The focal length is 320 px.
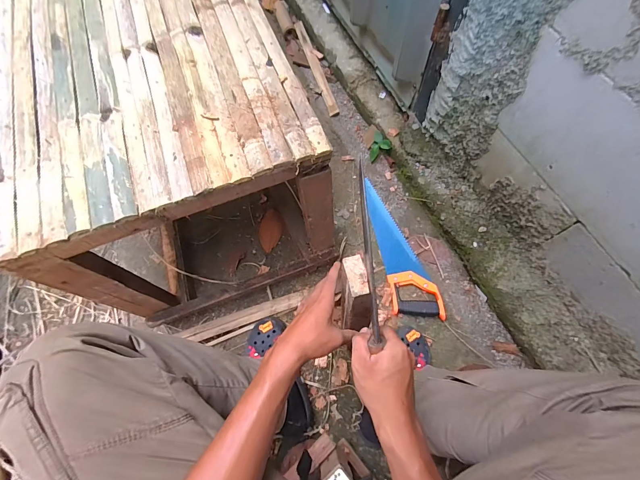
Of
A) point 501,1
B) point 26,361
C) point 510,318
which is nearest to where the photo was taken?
point 26,361

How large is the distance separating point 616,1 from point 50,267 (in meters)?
0.84

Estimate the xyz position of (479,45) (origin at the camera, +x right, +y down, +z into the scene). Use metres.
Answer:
(0.308, -0.375, 0.608)

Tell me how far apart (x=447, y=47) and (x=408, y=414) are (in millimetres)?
728

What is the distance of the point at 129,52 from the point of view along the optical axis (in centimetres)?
54.0

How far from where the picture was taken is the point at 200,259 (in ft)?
2.72

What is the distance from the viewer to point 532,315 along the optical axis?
710mm

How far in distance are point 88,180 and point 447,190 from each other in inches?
30.84

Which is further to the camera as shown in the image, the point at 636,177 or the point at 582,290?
the point at 582,290

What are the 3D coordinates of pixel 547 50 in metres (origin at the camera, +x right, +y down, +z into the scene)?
(0.368, -0.306, 0.510)

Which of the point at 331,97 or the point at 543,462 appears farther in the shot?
the point at 331,97

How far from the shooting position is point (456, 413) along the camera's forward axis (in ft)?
1.55

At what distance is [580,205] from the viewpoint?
56.8 centimetres

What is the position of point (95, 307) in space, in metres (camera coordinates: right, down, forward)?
(-0.577, 0.174, 0.813)

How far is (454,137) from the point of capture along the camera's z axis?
78.5cm

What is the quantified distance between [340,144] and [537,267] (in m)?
0.63

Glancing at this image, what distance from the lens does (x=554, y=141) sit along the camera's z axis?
0.57 m

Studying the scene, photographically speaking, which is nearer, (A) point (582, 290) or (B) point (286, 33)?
(A) point (582, 290)

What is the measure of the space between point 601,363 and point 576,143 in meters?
0.45

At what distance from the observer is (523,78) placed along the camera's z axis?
1.861 ft

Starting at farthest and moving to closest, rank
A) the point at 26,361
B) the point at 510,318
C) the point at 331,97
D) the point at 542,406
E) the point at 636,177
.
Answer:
the point at 331,97 → the point at 510,318 → the point at 636,177 → the point at 542,406 → the point at 26,361

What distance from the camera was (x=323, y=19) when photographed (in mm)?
1162

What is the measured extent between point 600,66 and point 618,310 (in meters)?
0.43
